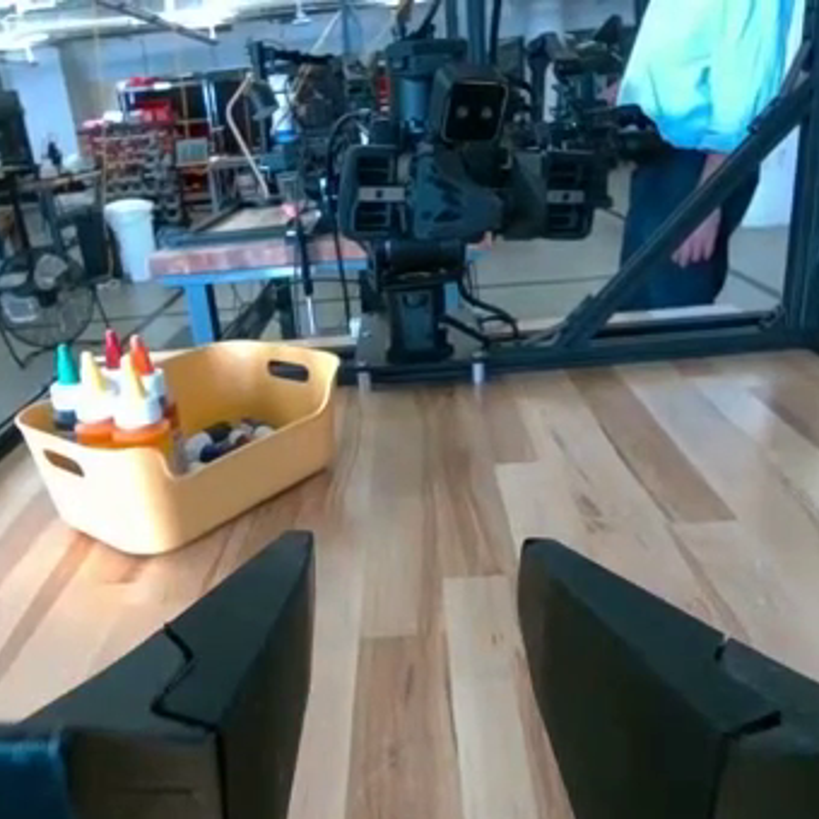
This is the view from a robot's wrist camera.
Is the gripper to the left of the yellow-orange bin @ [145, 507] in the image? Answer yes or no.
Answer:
no
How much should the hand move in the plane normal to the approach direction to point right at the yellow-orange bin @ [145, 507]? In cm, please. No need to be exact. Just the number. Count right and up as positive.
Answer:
-14, -14
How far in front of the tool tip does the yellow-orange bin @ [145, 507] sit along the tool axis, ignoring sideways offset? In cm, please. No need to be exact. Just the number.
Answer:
33
